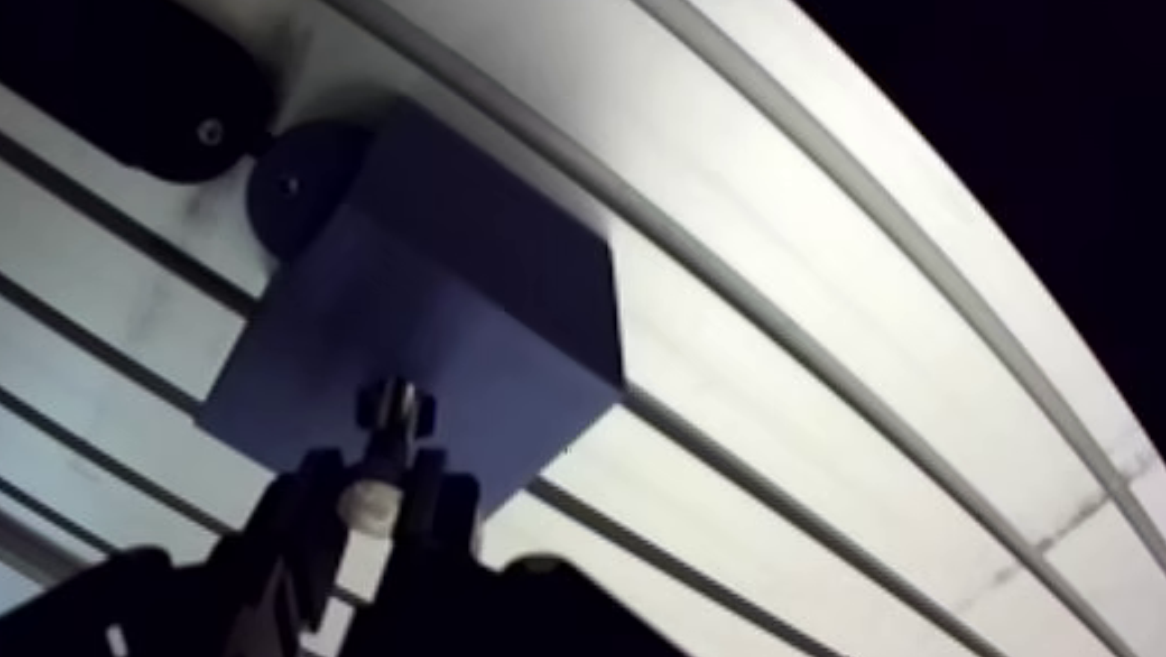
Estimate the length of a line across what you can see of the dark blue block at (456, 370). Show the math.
Actual size ~ 7.3 cm
Opposite edges: (299, 258), (564, 447)
Size in pixels = sqrt((564 - 299)**2 + (447 - 258)**2) = 325 px
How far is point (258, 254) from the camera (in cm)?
25.0
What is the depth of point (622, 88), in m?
0.218
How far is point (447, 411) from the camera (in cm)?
19.4
